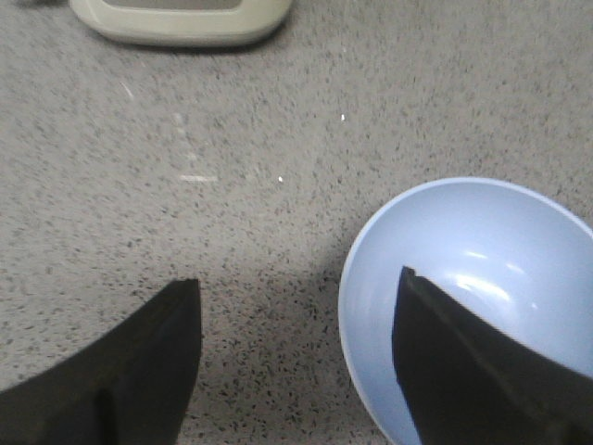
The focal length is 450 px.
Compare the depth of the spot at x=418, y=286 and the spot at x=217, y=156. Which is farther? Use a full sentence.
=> For the spot at x=418, y=286 versus the spot at x=217, y=156, the deeper object is the spot at x=217, y=156.
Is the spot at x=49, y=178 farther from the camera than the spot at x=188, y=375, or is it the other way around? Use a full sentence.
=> Of the spot at x=49, y=178 and the spot at x=188, y=375, the one with the larger depth is the spot at x=49, y=178.
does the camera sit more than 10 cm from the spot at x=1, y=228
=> Yes
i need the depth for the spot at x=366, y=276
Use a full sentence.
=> Looking through the camera, the spot at x=366, y=276 is about 22.4 cm away.
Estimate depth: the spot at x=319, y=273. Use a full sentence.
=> Measured from the camera, the spot at x=319, y=273 is 25.3 cm away.
